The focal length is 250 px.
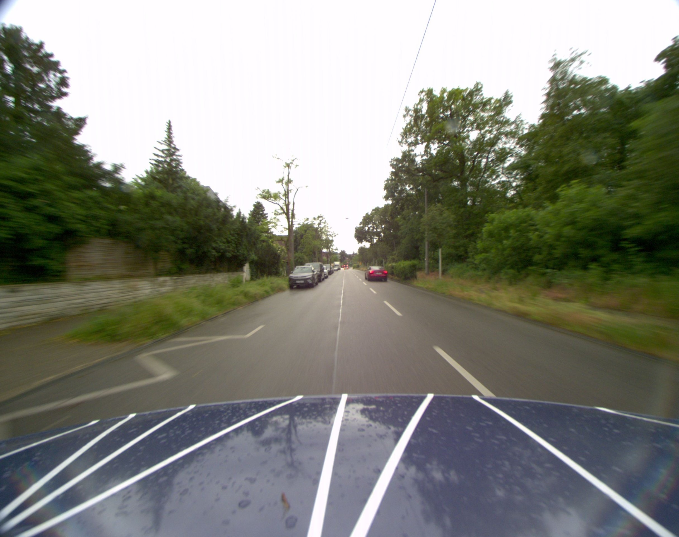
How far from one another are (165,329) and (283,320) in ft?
9.95

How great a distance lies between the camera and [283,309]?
1024 centimetres

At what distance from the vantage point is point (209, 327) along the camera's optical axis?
755cm

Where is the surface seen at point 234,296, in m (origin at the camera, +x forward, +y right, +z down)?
(11.41, -4.68, 1.25)

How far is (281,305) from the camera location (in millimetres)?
11204

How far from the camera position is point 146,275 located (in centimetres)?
1150

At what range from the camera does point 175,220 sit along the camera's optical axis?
42.1 ft

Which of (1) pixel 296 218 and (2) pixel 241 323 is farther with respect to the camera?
(1) pixel 296 218

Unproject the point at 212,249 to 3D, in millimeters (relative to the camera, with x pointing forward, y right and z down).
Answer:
(14943, -7431, -1087)

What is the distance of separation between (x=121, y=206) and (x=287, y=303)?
7.60 m

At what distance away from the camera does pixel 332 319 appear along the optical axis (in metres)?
7.87

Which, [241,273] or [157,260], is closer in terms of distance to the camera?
[157,260]

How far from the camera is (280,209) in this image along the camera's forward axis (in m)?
26.2

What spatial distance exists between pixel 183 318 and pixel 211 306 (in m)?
2.01

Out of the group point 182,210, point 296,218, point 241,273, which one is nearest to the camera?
point 182,210

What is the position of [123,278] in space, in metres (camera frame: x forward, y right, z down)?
(10.32, -8.63, 0.40)

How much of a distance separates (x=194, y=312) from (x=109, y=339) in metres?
1.82

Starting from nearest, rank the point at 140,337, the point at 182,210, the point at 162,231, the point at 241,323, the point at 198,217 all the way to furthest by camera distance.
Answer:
1. the point at 140,337
2. the point at 241,323
3. the point at 162,231
4. the point at 198,217
5. the point at 182,210

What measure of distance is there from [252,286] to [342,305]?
6309 mm

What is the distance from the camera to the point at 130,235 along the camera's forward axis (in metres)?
10.4

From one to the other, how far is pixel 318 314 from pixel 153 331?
181 inches

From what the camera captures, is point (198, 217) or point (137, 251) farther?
point (198, 217)

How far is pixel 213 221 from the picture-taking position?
12995mm
